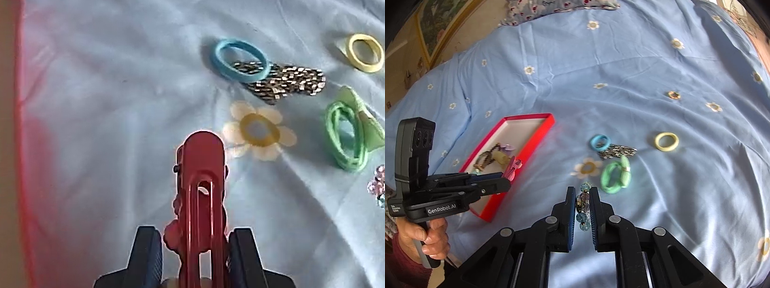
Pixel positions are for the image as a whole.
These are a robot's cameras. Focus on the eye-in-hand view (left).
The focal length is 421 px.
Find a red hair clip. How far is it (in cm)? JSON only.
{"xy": [202, 225], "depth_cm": 12.1}
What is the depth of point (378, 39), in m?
0.331
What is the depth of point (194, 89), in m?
0.254
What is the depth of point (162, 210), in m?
0.193
